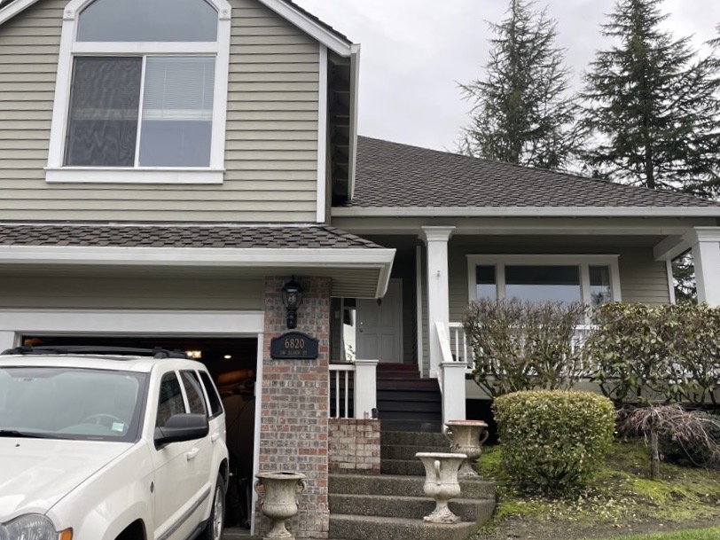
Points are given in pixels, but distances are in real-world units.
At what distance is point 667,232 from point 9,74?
401 inches

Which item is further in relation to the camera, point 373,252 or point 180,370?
point 373,252

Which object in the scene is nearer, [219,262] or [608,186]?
[219,262]

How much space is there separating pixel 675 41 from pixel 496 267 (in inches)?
802

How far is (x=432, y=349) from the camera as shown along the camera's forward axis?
10156 mm

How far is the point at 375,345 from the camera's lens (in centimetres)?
1296

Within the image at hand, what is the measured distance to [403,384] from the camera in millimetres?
9688

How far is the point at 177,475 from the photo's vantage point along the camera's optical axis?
4.38 m

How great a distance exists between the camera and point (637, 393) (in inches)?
359

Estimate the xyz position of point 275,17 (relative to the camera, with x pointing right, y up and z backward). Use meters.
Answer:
(-1.07, 3.20, -8.46)

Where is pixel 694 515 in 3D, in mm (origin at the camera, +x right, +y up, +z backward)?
(3450, -2531, -6887)

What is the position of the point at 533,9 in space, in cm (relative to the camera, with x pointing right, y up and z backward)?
(792, 1191, -3053)

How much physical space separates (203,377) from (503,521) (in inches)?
132

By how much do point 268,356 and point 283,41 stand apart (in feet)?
13.2

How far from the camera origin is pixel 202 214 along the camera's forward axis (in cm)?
787

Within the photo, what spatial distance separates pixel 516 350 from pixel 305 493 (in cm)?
372

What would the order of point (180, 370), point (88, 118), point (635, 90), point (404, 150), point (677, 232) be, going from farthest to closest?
point (635, 90), point (404, 150), point (677, 232), point (88, 118), point (180, 370)

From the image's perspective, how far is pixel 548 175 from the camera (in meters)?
14.1

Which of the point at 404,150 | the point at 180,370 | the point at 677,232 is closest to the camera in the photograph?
the point at 180,370

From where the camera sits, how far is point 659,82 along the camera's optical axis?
88.6 feet

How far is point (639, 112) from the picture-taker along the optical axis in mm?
26766

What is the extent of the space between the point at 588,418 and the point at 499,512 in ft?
4.59

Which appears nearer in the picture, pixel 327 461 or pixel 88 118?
pixel 327 461
